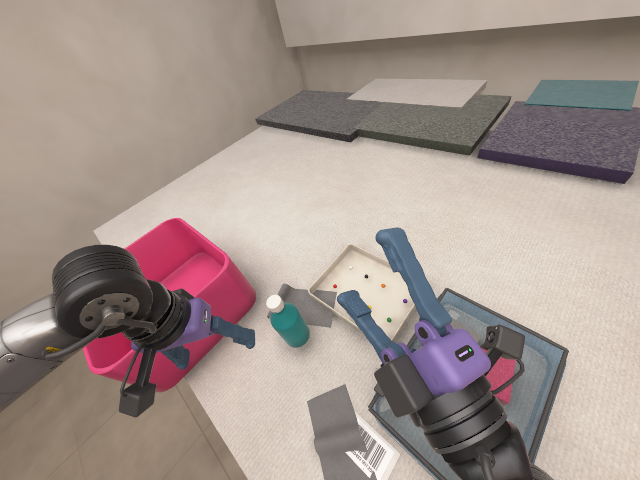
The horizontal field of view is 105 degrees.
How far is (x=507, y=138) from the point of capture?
808 millimetres

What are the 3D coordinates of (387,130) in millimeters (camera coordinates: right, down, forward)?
(281, -457, 1017)

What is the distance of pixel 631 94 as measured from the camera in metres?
0.82

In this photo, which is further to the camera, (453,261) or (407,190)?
(407,190)

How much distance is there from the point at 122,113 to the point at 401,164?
5.708ft

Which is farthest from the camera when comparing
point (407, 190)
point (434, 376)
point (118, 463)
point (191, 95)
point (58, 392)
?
point (191, 95)

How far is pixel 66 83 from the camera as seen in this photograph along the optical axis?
1318 mm

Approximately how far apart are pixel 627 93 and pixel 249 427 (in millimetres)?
1498

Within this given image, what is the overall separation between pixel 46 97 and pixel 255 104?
1305 mm

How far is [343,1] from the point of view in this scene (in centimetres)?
150.9

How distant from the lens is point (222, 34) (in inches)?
69.48

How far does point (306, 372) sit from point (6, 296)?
2.08m

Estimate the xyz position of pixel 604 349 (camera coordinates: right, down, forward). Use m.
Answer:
(0.492, 0.189, 0.422)

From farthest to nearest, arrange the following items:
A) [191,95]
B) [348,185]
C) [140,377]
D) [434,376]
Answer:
1. [191,95]
2. [348,185]
3. [140,377]
4. [434,376]

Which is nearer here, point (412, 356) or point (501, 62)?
point (412, 356)

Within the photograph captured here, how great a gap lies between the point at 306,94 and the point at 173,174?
1.17 m

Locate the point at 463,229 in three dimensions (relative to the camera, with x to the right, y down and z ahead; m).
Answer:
(0.383, -0.028, 0.651)

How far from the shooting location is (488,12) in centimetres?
114.6

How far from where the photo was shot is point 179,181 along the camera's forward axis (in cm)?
118.7

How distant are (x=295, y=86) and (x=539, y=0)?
1849 millimetres

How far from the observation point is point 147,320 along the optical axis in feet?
0.83

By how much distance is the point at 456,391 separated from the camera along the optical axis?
17.5 cm

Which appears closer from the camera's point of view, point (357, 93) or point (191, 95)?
point (357, 93)
